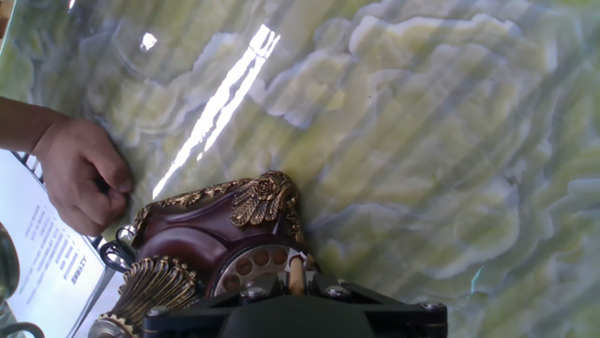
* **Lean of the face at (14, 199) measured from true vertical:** 89 degrees
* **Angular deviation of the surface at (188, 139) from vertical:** 90 degrees
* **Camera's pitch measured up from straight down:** 28 degrees
